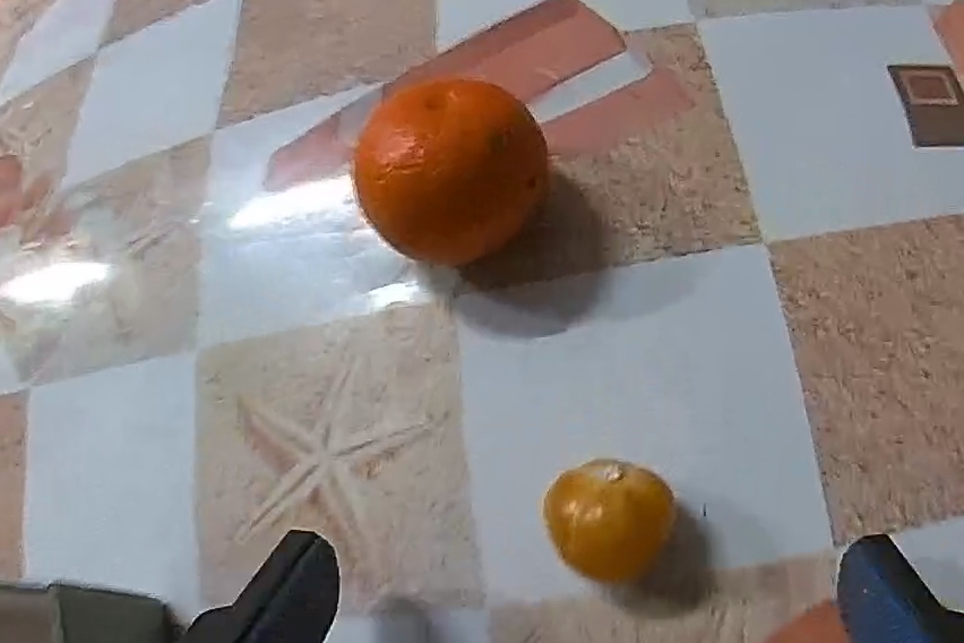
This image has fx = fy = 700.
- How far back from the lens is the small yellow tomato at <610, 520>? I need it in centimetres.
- 11.1 centimetres.
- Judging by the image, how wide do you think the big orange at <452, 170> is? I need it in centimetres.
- 3.7 centimetres.
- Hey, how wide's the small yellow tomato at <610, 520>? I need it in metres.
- 0.022 metres.
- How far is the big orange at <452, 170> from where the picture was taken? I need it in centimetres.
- 12.2 centimetres.
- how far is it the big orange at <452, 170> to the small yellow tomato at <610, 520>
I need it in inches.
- 2.6 inches.
